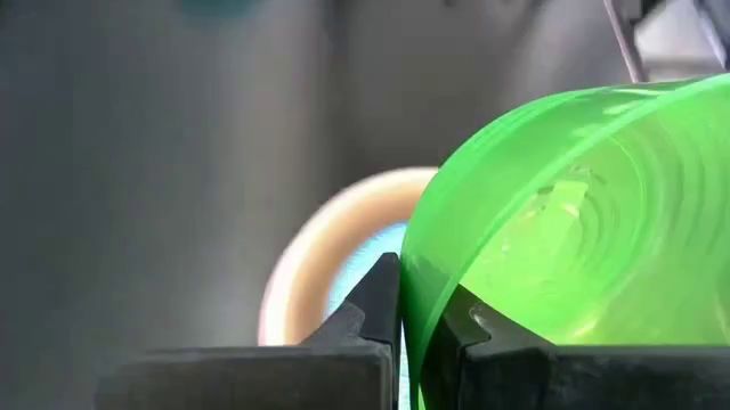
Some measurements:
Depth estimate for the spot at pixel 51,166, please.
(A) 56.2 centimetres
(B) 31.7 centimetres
B

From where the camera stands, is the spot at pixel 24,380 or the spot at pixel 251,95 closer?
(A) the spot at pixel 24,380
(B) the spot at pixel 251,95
A

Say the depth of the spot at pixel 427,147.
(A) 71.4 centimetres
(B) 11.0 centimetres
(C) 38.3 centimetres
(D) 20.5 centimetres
C

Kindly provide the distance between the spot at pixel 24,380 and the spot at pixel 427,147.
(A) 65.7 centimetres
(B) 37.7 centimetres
B

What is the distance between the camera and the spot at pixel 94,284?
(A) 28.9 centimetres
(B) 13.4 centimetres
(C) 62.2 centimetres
A

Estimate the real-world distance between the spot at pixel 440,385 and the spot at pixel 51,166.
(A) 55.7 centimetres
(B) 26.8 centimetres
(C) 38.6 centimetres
C

